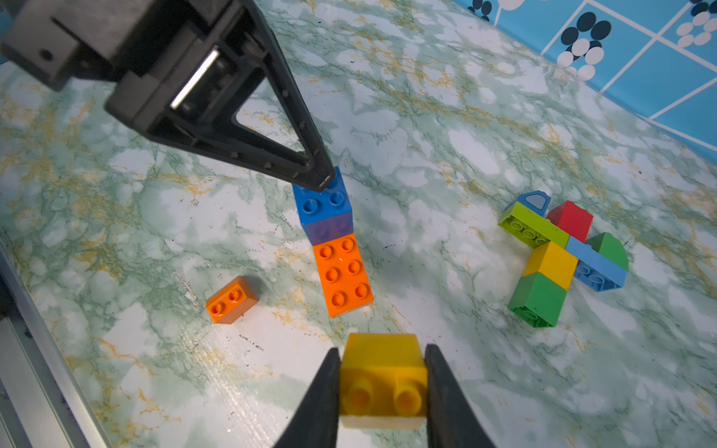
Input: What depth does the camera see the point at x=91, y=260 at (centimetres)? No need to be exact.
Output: 25 cm
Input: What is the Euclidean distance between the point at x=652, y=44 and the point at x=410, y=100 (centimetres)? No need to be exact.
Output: 36 cm
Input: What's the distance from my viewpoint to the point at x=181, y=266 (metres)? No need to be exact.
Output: 0.26 m
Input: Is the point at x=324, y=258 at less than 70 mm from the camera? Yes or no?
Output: no
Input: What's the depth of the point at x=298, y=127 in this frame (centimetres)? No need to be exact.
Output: 12 cm
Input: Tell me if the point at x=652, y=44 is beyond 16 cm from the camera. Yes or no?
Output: yes
